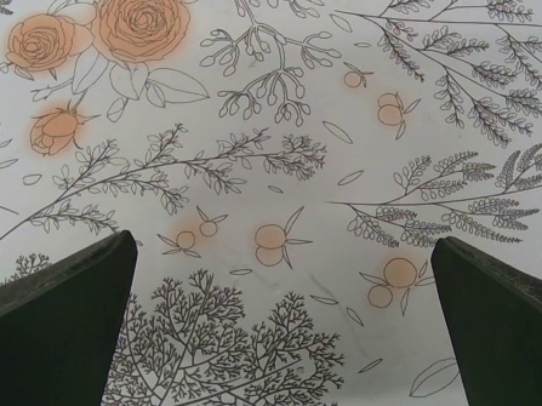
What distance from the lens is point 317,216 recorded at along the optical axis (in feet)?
0.57

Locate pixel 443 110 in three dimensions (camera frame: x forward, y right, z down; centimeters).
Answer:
(18.1, 6.7, -3.6)

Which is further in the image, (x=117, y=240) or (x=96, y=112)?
(x=96, y=112)

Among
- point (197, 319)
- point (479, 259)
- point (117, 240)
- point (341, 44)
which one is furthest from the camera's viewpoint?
point (341, 44)

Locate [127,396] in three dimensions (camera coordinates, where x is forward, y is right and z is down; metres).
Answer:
(0.163, -0.048, 0.065)

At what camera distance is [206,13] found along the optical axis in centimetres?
19.4

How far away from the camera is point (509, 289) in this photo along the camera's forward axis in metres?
0.10

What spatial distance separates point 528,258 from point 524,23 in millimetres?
97

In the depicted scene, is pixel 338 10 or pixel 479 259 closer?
pixel 479 259

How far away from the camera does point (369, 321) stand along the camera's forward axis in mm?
166

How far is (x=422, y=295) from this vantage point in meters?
0.17

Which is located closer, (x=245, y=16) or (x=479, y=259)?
(x=479, y=259)

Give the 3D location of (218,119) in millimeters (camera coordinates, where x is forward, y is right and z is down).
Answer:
(183, -20, -32)

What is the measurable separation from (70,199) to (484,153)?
156 millimetres

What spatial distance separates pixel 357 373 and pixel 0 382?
0.367 ft

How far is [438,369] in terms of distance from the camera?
161 mm

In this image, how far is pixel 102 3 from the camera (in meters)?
0.20

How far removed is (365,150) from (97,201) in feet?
0.33

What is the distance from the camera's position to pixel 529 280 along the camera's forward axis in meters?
0.10

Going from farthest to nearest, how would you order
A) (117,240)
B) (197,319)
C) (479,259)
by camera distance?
(197,319)
(117,240)
(479,259)

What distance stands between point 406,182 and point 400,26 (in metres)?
0.07

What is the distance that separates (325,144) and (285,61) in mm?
38

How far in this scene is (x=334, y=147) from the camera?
7.07 inches
